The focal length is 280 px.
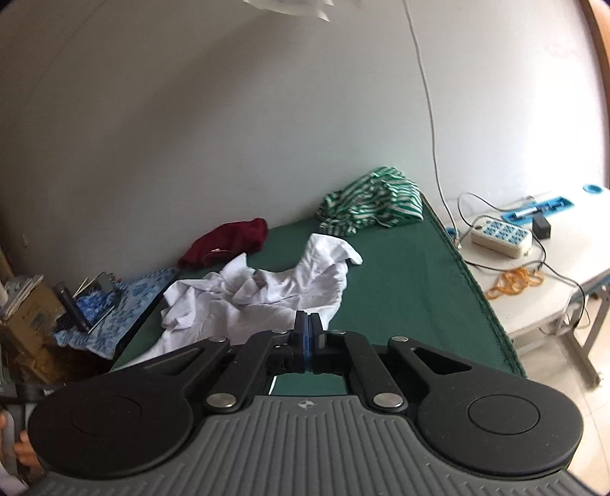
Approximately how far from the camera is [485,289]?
0.53m

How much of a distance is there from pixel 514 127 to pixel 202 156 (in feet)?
3.31

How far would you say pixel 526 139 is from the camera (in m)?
0.66

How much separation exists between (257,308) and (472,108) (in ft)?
2.61

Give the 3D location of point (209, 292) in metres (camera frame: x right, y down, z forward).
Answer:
(-0.229, 0.094, 0.631)

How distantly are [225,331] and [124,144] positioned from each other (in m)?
0.83

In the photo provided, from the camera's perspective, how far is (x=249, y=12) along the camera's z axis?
591 millimetres

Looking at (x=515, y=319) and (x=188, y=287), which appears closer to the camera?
(x=515, y=319)

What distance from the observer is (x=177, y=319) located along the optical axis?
0.57m

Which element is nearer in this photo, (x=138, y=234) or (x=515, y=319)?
(x=515, y=319)

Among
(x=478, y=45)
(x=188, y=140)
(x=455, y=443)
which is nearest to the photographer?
(x=455, y=443)

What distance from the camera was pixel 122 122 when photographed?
2.601 feet

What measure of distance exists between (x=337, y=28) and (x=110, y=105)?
2.716 feet

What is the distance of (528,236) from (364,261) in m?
0.44

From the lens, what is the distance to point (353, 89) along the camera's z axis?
693mm

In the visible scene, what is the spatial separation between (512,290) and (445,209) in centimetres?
39.5

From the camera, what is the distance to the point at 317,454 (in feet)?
0.14

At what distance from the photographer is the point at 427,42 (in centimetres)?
58.4

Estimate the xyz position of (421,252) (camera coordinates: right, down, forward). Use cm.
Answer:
(22.0, 0.0, 51.6)

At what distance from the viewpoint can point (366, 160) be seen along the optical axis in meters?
0.79

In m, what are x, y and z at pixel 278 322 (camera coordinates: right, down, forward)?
(-0.049, 0.119, 0.472)

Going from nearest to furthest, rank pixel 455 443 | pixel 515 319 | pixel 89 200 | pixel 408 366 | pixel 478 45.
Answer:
pixel 455 443
pixel 408 366
pixel 515 319
pixel 478 45
pixel 89 200

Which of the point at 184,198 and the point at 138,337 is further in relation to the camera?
the point at 184,198
